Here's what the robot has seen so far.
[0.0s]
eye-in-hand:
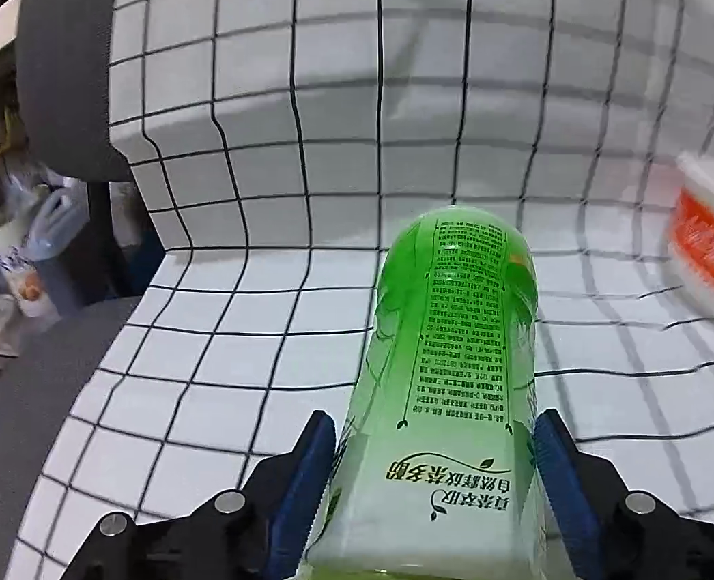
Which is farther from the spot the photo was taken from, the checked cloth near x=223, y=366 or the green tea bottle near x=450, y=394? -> checked cloth
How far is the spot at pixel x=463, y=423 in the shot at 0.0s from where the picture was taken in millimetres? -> 101
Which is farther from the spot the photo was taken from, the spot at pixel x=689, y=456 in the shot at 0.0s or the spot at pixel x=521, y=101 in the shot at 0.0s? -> spot at pixel x=521, y=101 in the shot at 0.0s
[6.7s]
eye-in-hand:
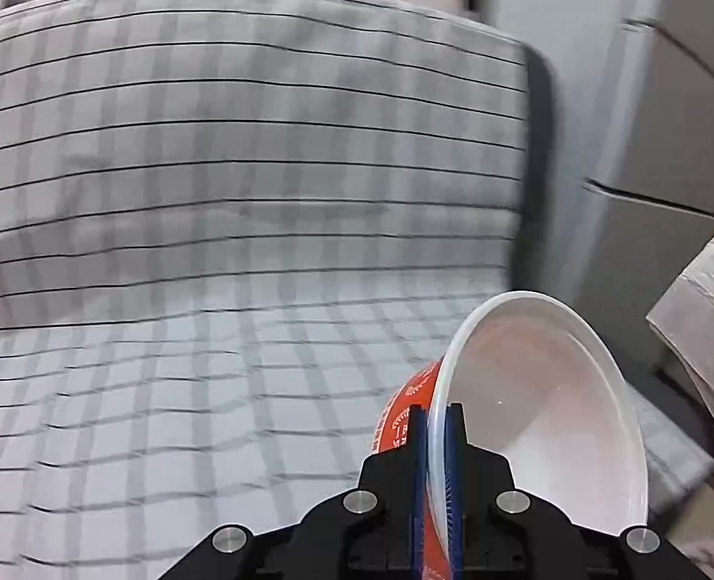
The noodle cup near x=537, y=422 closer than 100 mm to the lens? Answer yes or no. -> no
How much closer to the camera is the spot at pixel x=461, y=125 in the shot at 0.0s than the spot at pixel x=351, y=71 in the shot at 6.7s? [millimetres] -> 174
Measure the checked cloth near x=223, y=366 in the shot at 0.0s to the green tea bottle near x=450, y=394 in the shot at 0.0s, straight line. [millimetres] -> 150
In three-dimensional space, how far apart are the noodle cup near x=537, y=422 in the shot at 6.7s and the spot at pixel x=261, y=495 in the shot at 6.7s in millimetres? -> 158
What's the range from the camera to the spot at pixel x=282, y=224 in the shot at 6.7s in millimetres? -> 427
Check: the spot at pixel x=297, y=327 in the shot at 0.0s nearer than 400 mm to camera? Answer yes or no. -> yes
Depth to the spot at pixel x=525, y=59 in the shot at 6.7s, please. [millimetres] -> 460
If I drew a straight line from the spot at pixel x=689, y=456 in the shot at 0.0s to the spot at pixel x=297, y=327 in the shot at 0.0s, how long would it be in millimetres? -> 212
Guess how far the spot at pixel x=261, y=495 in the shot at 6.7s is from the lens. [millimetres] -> 219
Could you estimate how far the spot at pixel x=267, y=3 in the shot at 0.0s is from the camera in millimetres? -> 191
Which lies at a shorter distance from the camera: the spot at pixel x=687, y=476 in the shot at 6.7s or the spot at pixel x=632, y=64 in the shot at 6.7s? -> spot at pixel x=687, y=476 in the shot at 6.7s
